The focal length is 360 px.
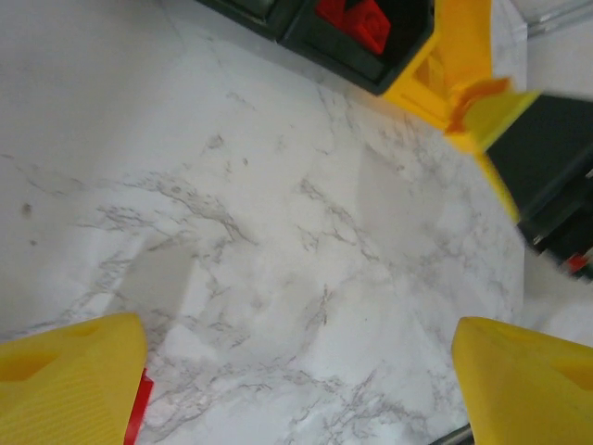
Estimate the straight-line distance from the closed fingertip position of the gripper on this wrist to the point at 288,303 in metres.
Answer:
0.195

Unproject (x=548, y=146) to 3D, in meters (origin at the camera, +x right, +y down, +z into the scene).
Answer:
(0.109, -0.032, 0.154)

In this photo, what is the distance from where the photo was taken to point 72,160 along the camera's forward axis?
191 millimetres

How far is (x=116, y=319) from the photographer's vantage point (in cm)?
8.6

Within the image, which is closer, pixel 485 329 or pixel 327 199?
pixel 485 329

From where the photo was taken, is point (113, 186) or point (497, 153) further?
point (113, 186)

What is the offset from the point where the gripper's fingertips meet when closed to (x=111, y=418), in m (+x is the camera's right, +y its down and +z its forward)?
(-0.042, 0.015, -0.015)

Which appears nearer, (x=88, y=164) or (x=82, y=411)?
(x=82, y=411)

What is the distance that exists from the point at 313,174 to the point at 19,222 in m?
0.205

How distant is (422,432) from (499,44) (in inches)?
24.09

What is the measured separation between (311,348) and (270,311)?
5.7cm

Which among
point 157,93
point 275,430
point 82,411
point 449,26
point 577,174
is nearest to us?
point 82,411

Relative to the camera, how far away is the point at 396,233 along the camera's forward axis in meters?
0.387

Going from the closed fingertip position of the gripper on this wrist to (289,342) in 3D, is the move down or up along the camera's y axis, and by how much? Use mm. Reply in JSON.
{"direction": "down", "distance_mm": 66}

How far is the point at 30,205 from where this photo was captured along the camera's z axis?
179 mm

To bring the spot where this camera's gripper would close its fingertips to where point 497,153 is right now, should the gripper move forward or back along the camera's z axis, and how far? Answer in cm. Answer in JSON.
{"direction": "forward", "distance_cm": 7.3}

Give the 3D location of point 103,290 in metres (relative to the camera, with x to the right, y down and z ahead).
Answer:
(-0.106, 0.039, 0.200)

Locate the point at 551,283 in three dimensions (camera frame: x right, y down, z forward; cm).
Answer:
(46.9, 11.4, 65.6)

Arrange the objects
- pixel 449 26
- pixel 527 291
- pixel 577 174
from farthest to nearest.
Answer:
pixel 527 291, pixel 449 26, pixel 577 174

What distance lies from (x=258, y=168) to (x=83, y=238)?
0.127 m

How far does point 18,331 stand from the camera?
17.4cm

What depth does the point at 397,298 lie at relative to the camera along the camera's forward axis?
1.268 ft

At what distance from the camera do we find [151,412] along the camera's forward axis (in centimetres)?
21.4

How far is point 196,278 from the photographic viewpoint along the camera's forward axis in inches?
9.31

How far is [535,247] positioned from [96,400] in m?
0.231

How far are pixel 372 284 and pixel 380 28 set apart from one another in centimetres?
23.2

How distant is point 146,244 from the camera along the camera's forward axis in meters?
0.216
